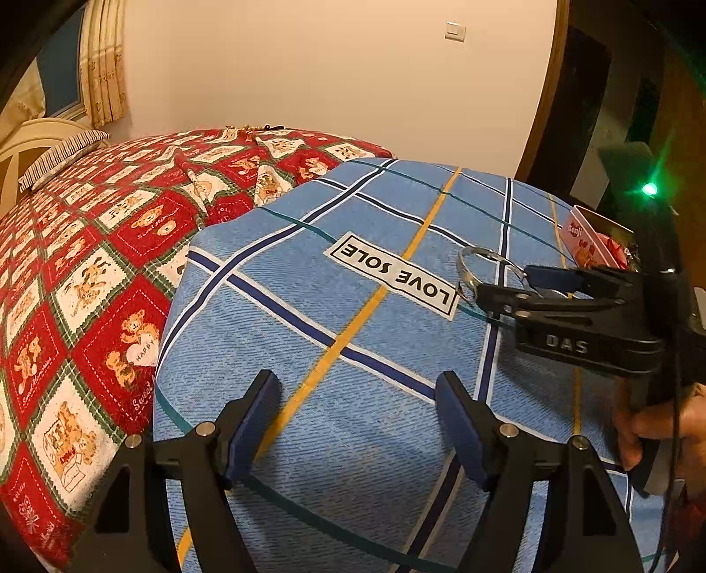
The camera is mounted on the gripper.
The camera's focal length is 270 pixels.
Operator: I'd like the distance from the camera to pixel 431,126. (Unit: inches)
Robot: Close to 41.8 in.
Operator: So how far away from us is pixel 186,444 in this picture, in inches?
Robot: I'd estimate 2.5 in.
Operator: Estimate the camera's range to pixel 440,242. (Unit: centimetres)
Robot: About 22.2 cm.
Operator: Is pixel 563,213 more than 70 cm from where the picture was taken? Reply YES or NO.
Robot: NO
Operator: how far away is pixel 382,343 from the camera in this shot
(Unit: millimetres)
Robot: I'd estimate 142 mm.
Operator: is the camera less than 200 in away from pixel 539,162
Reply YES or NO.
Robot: YES
